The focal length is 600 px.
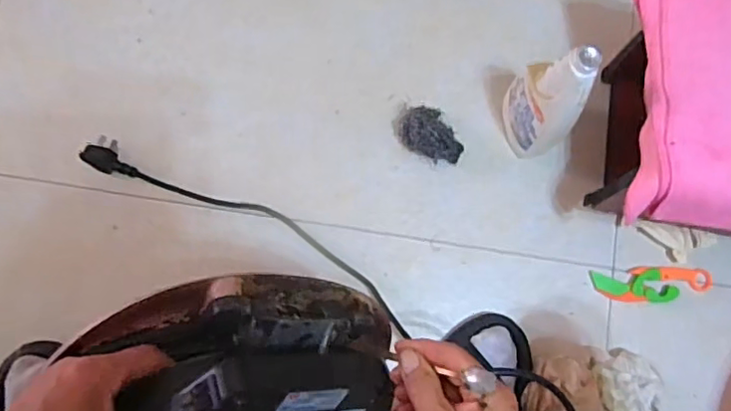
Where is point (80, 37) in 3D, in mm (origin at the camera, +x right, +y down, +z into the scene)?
(-353, -209, 802)

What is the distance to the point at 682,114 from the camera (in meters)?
0.583

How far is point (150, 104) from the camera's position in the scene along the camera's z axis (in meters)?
0.795

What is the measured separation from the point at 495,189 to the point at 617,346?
0.838 ft

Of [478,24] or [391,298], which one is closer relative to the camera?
[391,298]

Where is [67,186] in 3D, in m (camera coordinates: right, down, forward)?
(-0.356, -0.021, 0.766)

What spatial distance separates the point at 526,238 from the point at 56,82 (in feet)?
2.038

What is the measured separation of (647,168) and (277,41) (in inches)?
19.17

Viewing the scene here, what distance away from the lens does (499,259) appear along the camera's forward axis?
0.755 meters

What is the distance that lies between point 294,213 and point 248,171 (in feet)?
0.273

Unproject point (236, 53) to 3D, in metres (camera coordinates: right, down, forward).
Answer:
(-0.164, -0.196, 0.810)

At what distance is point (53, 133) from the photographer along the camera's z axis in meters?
0.782

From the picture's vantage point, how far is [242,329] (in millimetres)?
456

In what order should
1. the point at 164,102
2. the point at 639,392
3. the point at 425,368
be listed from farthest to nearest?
the point at 164,102
the point at 639,392
the point at 425,368

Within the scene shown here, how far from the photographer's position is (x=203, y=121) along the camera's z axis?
0.797m

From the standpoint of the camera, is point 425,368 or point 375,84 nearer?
point 425,368

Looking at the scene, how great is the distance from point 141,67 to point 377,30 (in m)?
0.303

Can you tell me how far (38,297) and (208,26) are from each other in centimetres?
39.3

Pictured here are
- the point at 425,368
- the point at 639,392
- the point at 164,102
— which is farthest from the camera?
the point at 164,102

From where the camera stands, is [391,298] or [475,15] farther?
[475,15]

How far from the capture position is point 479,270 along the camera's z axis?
2.473ft

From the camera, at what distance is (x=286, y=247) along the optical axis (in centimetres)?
75.2

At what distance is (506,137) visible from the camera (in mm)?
768
